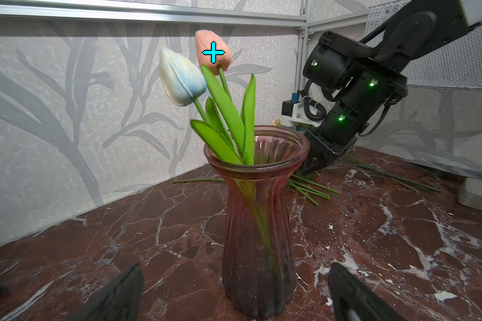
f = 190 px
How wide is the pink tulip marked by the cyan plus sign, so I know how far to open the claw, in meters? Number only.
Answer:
0.040
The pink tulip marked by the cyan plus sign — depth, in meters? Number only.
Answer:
0.178
